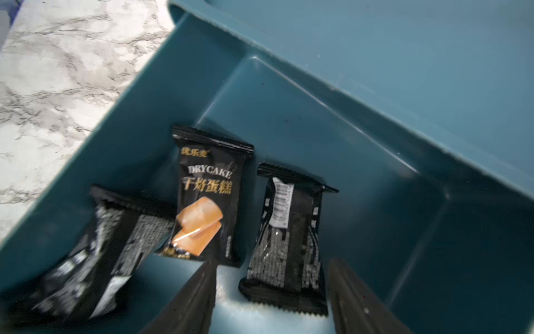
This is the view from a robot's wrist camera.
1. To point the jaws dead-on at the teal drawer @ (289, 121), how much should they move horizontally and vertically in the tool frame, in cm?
Right: 1.5 cm and up: 5.3 cm
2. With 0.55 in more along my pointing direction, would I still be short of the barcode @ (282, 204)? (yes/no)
Yes
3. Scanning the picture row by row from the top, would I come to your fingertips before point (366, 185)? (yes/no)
No
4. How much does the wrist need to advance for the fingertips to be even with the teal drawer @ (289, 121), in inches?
~3.1 in
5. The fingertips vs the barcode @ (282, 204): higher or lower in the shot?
Lower
